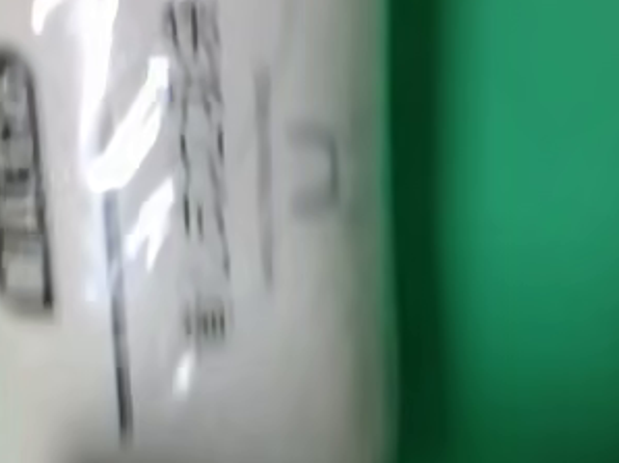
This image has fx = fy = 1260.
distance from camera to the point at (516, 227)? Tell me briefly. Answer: Close to 22.7 cm.
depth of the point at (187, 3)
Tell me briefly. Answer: About 15.8 cm.
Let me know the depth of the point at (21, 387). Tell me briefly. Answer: Looks like 17.1 cm.
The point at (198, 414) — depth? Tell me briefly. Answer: Roughly 16.8 cm.
